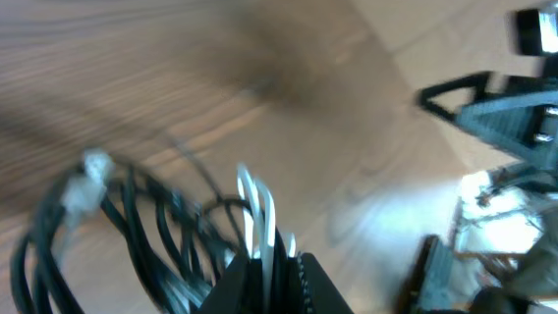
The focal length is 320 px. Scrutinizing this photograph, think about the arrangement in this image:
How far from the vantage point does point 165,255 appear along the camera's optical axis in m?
0.327

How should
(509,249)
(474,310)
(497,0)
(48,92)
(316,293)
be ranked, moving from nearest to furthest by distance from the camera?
(316,293) → (48,92) → (474,310) → (497,0) → (509,249)

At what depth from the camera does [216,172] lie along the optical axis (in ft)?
1.319

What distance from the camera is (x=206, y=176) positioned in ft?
1.284

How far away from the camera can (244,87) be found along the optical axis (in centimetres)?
48.6

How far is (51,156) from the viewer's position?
297 mm

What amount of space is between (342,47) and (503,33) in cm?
36.2

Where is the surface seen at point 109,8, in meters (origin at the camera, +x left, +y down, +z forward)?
(0.212, -0.186, 0.393)

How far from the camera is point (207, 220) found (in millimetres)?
371

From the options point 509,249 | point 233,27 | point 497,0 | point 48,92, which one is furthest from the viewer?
point 509,249

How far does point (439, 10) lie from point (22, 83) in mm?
822

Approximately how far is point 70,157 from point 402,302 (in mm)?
524

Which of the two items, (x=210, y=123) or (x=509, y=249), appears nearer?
(x=210, y=123)

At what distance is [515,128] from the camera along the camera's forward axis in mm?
247

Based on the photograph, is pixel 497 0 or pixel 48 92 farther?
pixel 497 0

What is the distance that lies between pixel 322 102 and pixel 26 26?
44.0 cm

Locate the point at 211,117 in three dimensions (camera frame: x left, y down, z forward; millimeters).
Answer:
(91, -54, 430)

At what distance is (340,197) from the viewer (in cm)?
52.8

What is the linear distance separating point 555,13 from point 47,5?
487 mm

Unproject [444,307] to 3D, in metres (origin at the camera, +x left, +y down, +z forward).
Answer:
(-0.283, 0.258, 0.544)

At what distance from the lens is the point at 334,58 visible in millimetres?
681

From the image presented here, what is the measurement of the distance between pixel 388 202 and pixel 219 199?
1.178 ft

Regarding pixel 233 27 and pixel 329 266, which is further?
pixel 233 27
